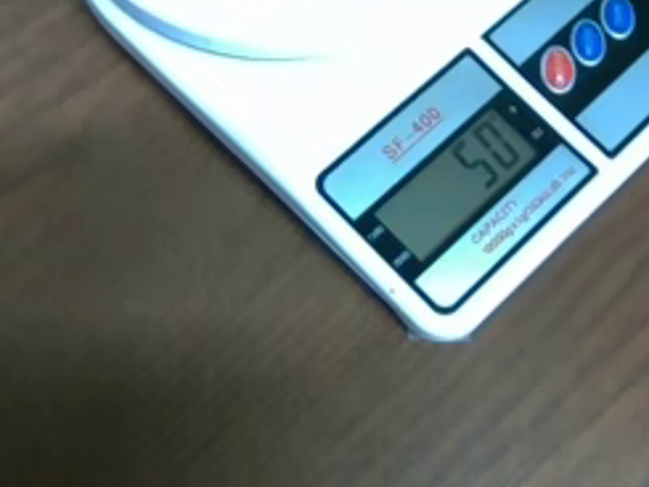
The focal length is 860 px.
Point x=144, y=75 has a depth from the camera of 0.289 m.
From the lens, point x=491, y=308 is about 0.241 m away.
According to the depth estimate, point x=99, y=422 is 0.242 m from the camera.
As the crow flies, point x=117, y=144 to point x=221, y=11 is 0.056 m.
